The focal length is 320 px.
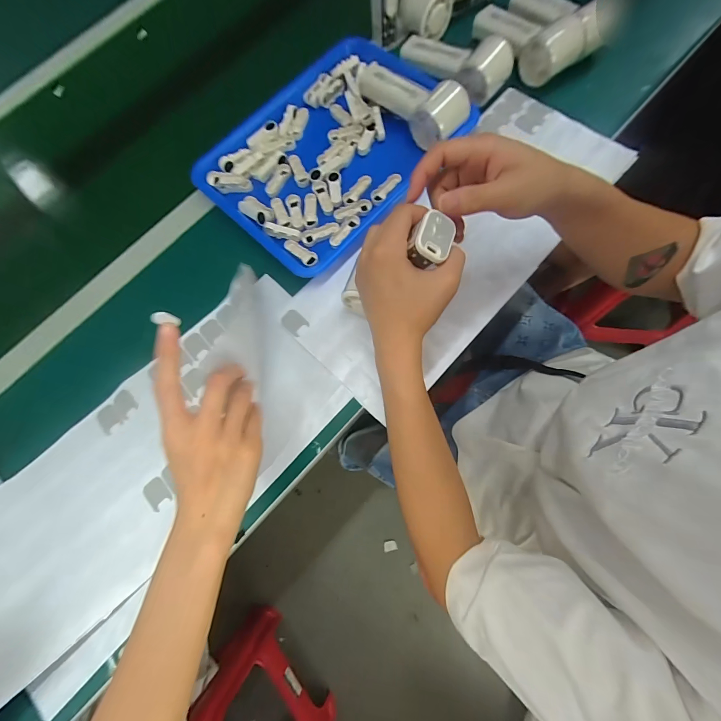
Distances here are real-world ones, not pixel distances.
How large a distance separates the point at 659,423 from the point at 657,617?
13.5cm

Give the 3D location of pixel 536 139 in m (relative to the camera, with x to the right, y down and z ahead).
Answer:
(0.239, -0.300, 0.429)

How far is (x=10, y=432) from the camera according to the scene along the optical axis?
1.313 ft

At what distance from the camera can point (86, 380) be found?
1.486 feet

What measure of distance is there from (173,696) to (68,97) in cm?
89.8

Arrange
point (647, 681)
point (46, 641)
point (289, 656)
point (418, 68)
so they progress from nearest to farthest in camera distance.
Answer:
point (647, 681)
point (46, 641)
point (418, 68)
point (289, 656)

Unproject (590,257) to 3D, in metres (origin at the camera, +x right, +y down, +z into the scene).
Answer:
(0.244, -0.109, 0.334)

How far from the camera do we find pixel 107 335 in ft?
1.51

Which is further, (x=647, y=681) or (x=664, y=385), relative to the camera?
(x=664, y=385)

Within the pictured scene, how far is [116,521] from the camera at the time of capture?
0.34 meters

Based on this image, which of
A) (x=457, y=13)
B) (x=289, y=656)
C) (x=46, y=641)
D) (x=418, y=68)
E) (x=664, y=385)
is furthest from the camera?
(x=289, y=656)

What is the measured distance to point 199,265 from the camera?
467mm

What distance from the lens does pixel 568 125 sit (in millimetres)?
429

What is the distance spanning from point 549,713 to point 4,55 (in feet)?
5.14

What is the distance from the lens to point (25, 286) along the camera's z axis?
2.652ft

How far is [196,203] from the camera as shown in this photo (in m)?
0.43

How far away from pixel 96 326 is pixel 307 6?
0.74 meters

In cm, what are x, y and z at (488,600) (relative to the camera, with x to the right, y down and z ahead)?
(9.2, 17.2, 22.6)

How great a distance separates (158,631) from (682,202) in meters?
0.95

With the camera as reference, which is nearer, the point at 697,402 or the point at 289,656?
the point at 697,402

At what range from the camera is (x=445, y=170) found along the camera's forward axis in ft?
0.88

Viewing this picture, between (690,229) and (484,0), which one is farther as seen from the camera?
(484,0)

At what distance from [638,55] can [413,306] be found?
2.132 ft
